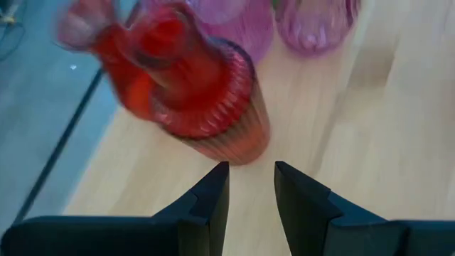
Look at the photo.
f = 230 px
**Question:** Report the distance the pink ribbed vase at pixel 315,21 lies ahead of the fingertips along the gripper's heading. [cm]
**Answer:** 7.9 cm

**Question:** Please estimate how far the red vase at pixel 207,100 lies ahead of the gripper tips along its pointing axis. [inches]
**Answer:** 0.9 in

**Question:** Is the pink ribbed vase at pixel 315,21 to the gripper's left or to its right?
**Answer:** Right

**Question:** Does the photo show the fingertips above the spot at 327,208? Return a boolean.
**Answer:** True

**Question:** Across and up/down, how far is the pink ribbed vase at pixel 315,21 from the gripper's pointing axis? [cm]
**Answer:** Right by 4.9 cm / up by 7.2 cm

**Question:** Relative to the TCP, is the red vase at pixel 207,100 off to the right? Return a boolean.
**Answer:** False

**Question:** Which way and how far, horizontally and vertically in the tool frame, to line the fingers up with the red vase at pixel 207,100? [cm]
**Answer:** Left by 2.2 cm / up by 2.9 cm

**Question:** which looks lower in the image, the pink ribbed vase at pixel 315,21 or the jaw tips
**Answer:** The jaw tips

